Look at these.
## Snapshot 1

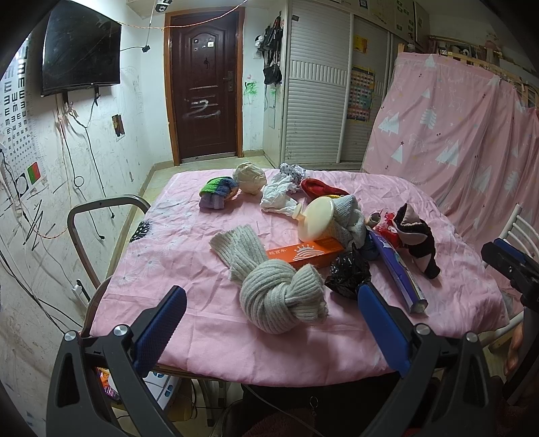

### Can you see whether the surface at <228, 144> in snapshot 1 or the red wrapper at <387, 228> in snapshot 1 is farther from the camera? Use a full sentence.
Between the red wrapper at <387, 228> in snapshot 1 and the surface at <228, 144> in snapshot 1, the one that lies farther from the camera is the surface at <228, 144> in snapshot 1.

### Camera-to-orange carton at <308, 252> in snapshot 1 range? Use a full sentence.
The distance between the lens and the orange carton at <308, 252> in snapshot 1 is 0.219 m.

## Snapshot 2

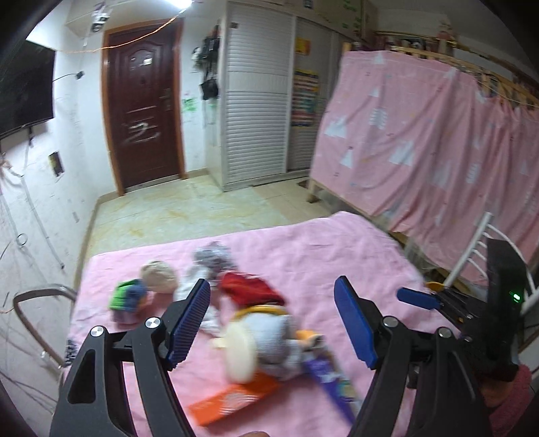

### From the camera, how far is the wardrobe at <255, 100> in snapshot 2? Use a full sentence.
The camera's distance to the wardrobe at <255, 100> in snapshot 2 comes out to 1.712 m.

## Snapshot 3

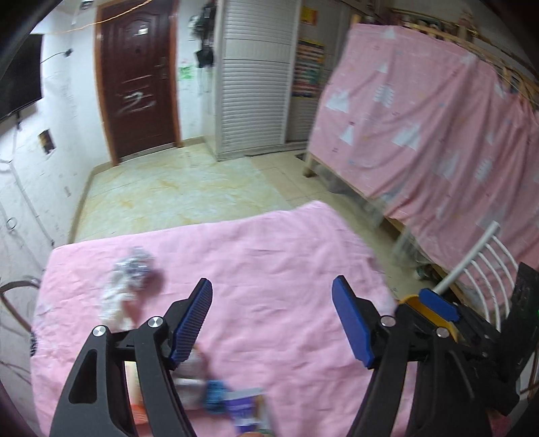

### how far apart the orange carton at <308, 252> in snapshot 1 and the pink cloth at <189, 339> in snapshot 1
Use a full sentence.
The segment joining the orange carton at <308, 252> in snapshot 1 and the pink cloth at <189, 339> in snapshot 1 has a length of 0.149 m.

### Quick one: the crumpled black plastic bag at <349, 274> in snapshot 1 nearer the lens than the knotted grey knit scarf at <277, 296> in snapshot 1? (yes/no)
No.

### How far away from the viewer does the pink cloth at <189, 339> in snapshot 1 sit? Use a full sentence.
From the lens, the pink cloth at <189, 339> in snapshot 1 is about 0.152 m away.

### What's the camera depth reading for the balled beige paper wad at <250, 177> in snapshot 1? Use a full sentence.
From where the picture was taken, the balled beige paper wad at <250, 177> in snapshot 1 is about 0.327 m away.

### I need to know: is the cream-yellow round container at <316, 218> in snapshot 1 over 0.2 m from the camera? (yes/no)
Yes.

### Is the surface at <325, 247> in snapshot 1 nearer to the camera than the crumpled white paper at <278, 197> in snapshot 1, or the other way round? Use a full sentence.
Looking at the crumpled white paper at <278, 197> in snapshot 1 and the surface at <325, 247> in snapshot 1, what sits nearer the lens is the surface at <325, 247> in snapshot 1.

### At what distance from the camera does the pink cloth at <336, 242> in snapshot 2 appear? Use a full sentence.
Along the camera's viewing axis, the pink cloth at <336, 242> in snapshot 2 is 0.366 m out.

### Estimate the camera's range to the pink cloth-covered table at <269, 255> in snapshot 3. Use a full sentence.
The pink cloth-covered table at <269, 255> in snapshot 3 sits 0.296 m from the camera.

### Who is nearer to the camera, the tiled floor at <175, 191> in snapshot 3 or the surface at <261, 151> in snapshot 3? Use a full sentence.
The nearer to the camera, of the tiled floor at <175, 191> in snapshot 3 and the surface at <261, 151> in snapshot 3, is the tiled floor at <175, 191> in snapshot 3.

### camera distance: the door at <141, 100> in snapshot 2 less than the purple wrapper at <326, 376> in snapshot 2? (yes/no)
No.

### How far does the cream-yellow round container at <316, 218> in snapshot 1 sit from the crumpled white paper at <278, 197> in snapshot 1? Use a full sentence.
The distance separating the crumpled white paper at <278, 197> in snapshot 1 and the cream-yellow round container at <316, 218> in snapshot 1 is roughly 0.087 m.

